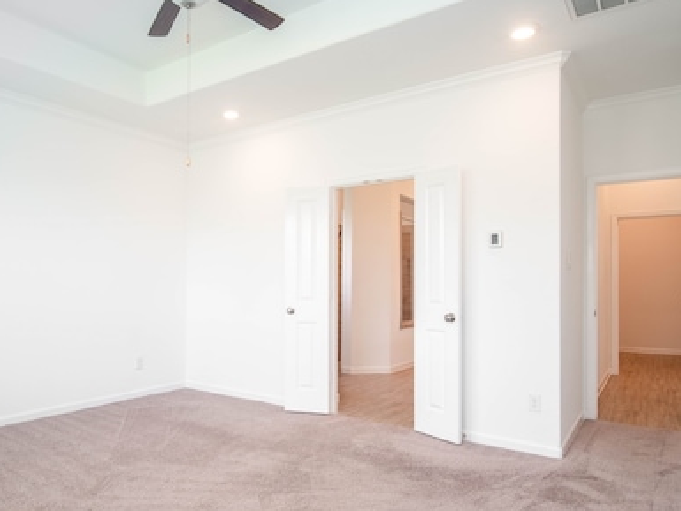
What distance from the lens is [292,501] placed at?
2.80 meters

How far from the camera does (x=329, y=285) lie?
4.75m

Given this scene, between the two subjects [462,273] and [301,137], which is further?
[301,137]

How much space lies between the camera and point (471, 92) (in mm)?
4218

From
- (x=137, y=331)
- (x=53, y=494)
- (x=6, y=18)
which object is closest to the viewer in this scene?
(x=53, y=494)

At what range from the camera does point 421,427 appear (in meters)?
4.18

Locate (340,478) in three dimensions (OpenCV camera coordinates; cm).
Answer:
(-2, 138, 317)

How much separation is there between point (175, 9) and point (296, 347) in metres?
3.04

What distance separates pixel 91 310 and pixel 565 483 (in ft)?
13.2

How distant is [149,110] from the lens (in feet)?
15.1

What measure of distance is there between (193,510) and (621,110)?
4666 mm

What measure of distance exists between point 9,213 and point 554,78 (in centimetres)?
434

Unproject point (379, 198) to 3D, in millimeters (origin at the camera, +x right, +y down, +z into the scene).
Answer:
(461, -732, 6964)

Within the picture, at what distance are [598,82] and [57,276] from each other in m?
4.80

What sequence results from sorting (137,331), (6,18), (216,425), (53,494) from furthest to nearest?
1. (137,331)
2. (216,425)
3. (6,18)
4. (53,494)

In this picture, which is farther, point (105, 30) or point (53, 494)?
point (105, 30)

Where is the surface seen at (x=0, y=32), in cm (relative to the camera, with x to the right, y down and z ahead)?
(-243, -160, 340)

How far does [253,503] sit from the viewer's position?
274cm

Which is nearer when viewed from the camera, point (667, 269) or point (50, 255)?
point (50, 255)

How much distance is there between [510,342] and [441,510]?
5.09 ft

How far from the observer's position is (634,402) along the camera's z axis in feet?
18.7

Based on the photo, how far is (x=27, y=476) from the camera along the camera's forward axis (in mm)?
2905

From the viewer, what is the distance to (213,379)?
5.41m
